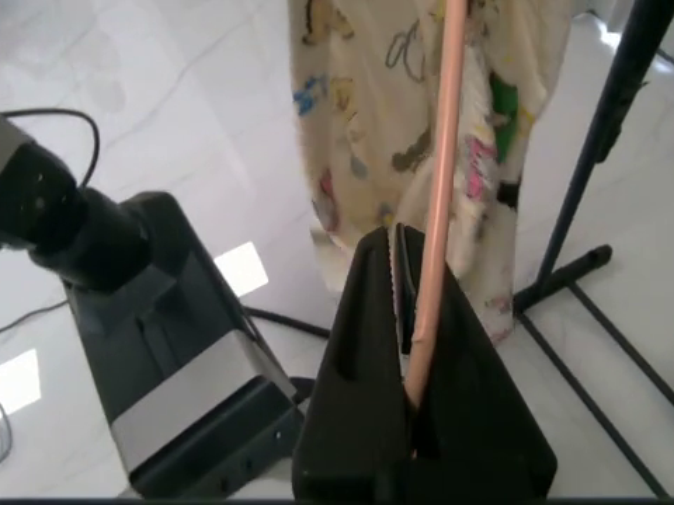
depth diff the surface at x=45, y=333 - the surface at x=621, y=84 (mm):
675
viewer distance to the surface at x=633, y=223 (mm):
1095
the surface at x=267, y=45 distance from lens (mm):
1703
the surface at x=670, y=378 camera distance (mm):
904
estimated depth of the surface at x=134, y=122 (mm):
1616
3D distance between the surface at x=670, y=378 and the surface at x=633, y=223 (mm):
388
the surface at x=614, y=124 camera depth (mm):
607
